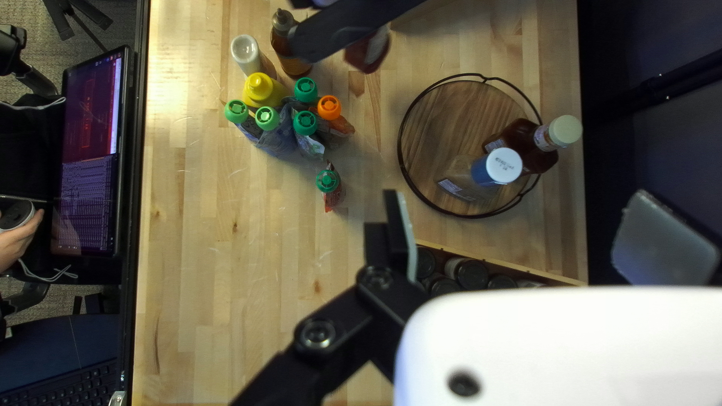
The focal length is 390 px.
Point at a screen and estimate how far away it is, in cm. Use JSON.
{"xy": [88, 153], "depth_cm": 71.0}
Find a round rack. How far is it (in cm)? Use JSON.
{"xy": [458, 112], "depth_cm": 66.9}
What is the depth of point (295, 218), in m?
0.68
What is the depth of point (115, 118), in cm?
67.8
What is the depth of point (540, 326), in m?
0.08
